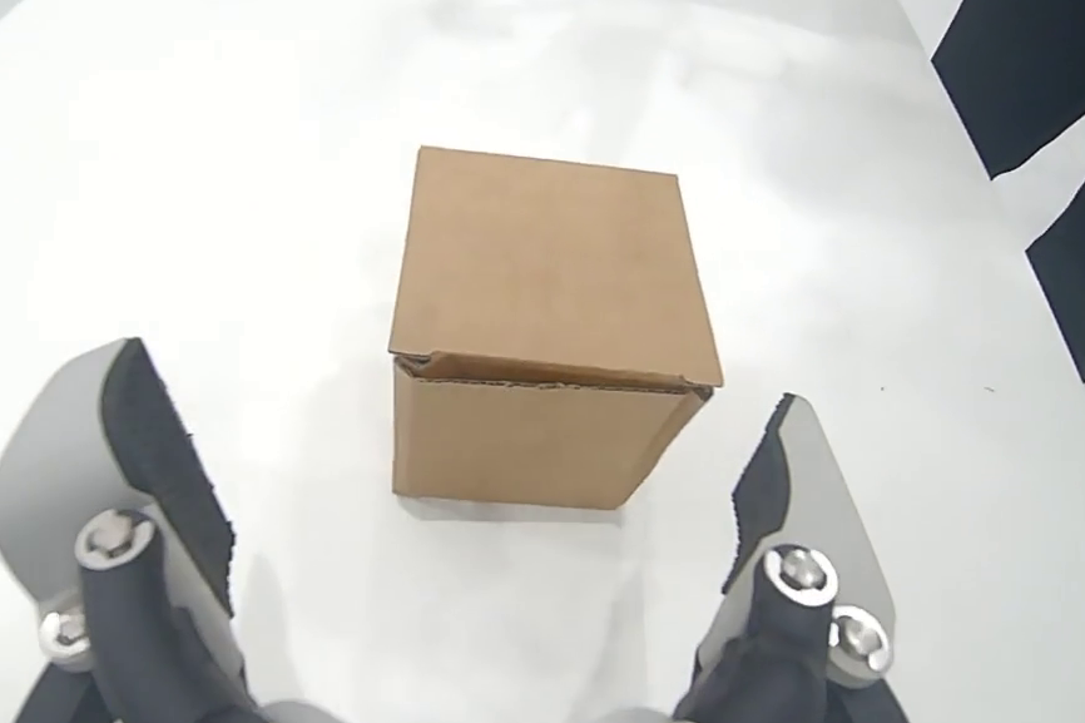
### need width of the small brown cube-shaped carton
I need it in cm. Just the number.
8.1

